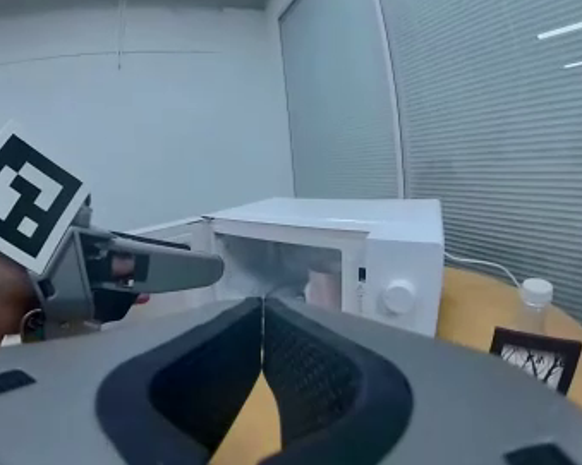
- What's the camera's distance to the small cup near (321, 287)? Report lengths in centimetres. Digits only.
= 49.2
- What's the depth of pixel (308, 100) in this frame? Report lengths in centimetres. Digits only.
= 164.3
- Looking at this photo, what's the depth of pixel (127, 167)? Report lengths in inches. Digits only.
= 66.5
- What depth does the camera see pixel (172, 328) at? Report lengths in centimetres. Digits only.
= 8.6
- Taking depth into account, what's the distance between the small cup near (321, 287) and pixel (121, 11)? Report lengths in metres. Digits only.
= 2.539
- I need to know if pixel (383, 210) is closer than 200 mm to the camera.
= nope
